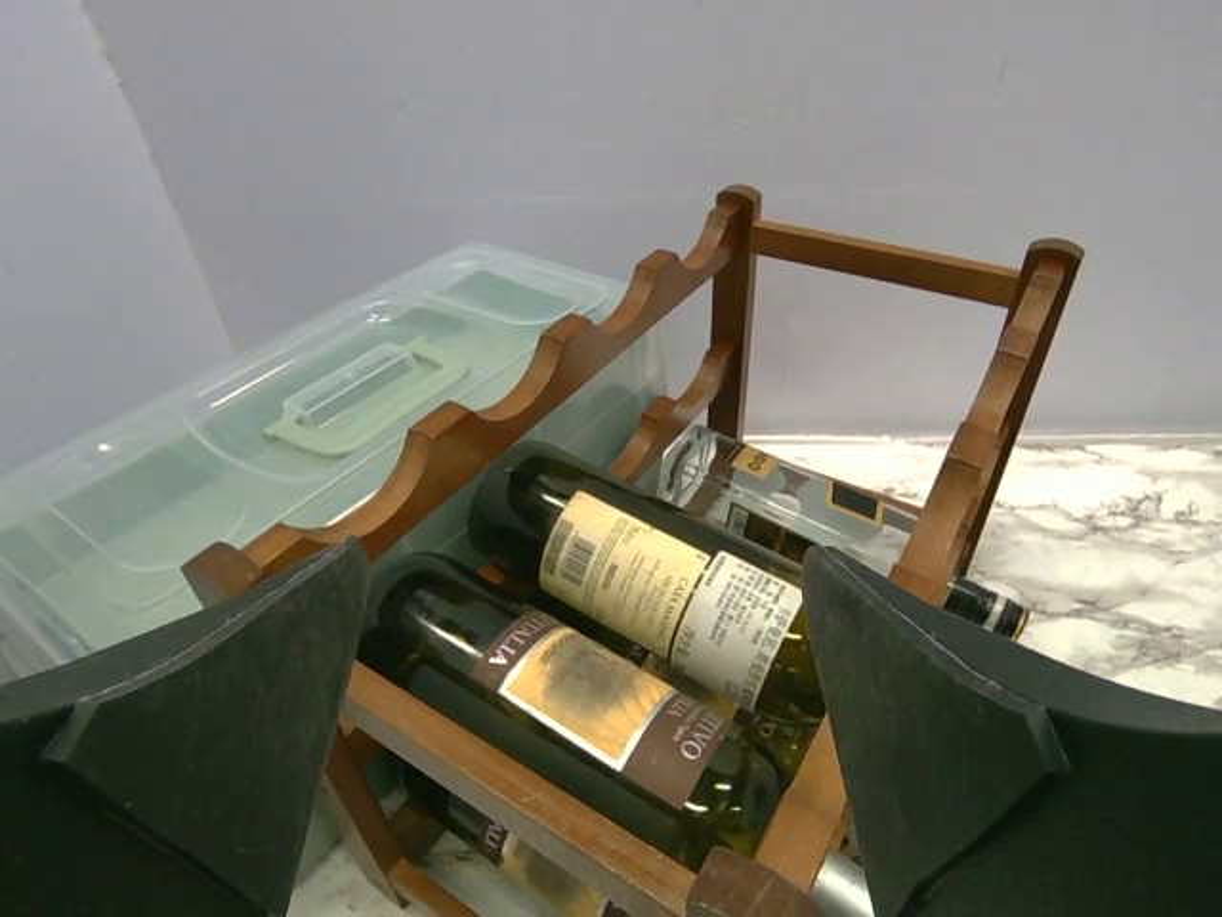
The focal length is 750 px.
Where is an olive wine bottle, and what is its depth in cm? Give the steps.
Position in the image: (663, 577)
Endpoints: (631, 638), (693, 515)
Size in the image = √((693 - 631)² + (638 - 515)²) = 138 px
Real size ≈ 6.9 cm
Distance = focal length · real size / size in the image = 750 · 6.9 / 138 = 37.5 cm
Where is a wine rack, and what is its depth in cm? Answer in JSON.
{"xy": [455, 440], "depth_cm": 34.9}
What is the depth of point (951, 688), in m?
0.084
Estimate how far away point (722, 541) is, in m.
0.368
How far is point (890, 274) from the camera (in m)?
0.492
